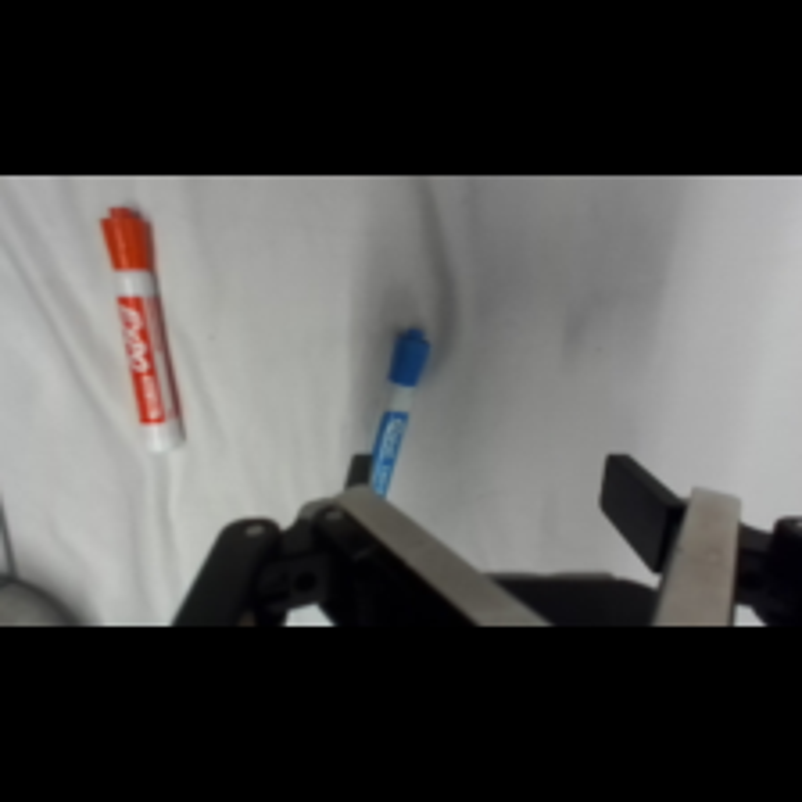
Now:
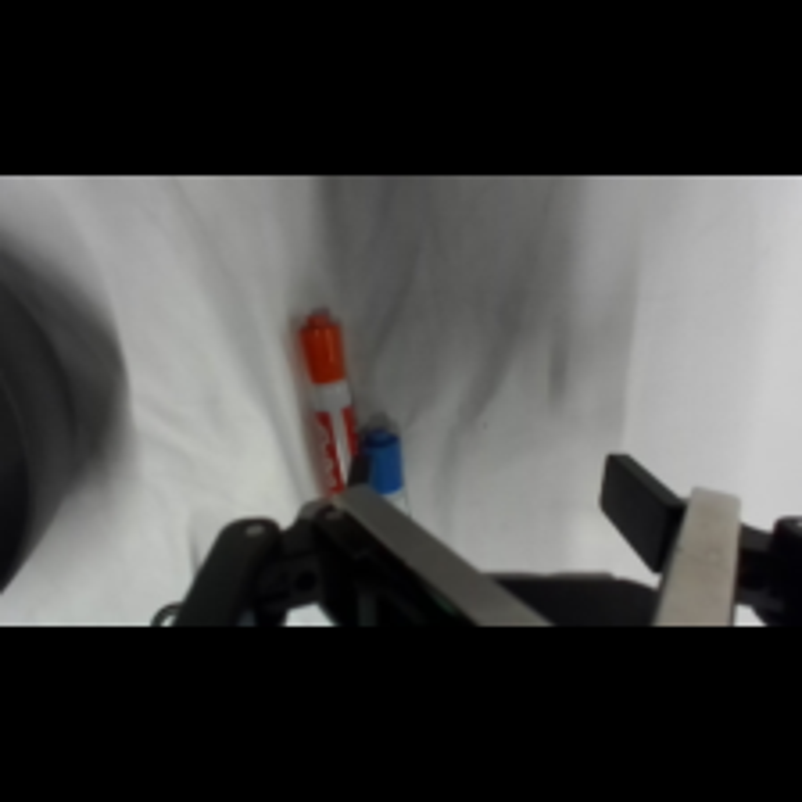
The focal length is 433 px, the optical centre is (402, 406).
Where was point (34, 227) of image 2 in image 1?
out of view
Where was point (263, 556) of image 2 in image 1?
on the gripper
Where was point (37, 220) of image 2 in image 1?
out of view
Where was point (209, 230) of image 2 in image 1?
out of view
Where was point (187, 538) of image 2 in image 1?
out of view
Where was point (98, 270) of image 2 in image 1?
out of view
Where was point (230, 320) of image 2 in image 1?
out of view
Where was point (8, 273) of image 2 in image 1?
out of view
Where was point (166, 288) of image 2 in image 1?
out of view
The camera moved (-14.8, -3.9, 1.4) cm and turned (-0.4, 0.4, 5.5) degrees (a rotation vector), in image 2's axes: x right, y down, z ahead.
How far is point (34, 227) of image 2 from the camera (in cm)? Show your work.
Same point in image 1: out of view, so can't triangulate
Estimated depth ~ 17.0 cm
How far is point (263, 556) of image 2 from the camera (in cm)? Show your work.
Same point in image 1: it moves with the camera, so can't triangulate
Estimated depth ~ 9.2 cm
